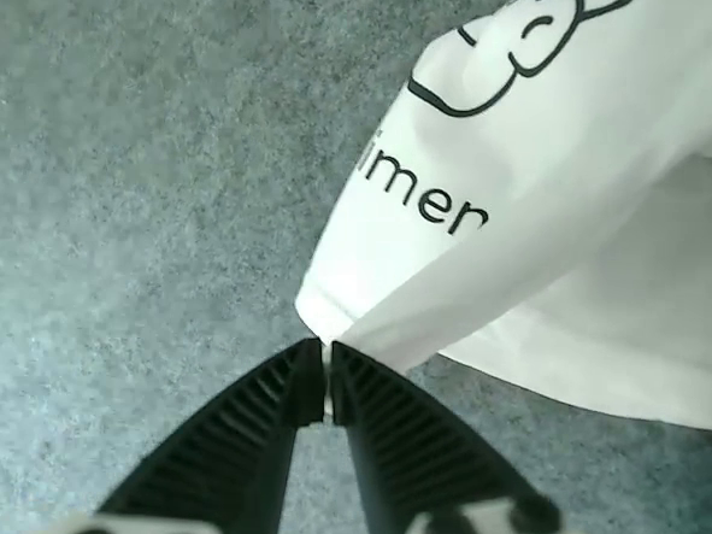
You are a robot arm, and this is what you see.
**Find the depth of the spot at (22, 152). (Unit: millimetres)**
350 millimetres, roughly.

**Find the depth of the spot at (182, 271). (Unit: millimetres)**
280 millimetres, roughly.

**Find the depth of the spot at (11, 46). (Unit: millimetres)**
361 millimetres, roughly.

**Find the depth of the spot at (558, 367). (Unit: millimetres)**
192 millimetres, roughly.

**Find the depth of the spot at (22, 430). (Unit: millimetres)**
340 millimetres, roughly.

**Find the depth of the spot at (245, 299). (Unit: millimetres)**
260 millimetres, roughly.

